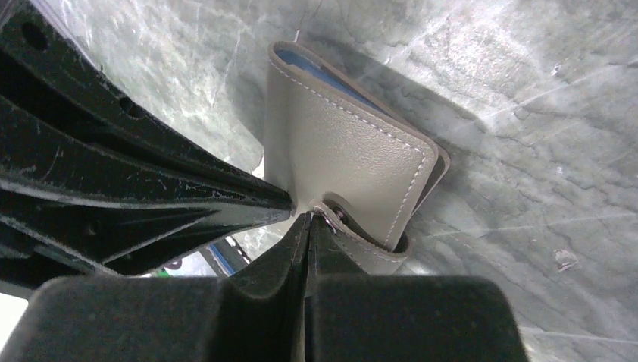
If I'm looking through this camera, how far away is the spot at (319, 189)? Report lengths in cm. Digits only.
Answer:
13.6
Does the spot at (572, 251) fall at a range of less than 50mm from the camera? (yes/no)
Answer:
No
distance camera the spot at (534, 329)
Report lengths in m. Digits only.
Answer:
0.111
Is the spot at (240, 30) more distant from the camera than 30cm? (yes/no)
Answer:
No
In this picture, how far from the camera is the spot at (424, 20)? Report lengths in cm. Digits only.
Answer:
8.9
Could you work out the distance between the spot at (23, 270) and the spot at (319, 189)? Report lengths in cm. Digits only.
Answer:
11.1
